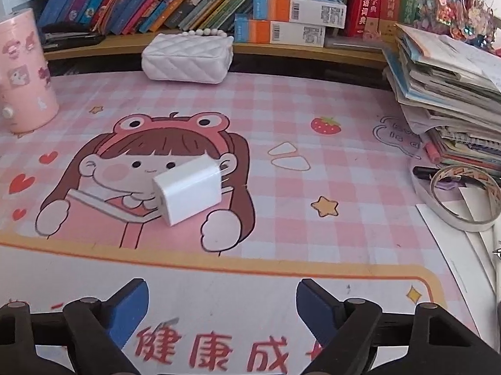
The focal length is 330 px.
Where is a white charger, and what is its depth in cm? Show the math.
Location: (191, 186)
Endpoints: (178, 165), (200, 211)
Size in the image = sqrt((200 - 178)^2 + (211 - 165)^2) = 51 px
Actual size: about 4.3 cm
Depth = focal length * actual size / size in the image = 330 * 4.3 / 51 = 27.8 cm
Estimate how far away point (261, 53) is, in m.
0.481
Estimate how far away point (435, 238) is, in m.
0.254
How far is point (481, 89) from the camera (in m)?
0.260
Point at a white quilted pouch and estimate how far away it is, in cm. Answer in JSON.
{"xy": [174, 56], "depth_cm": 42.0}
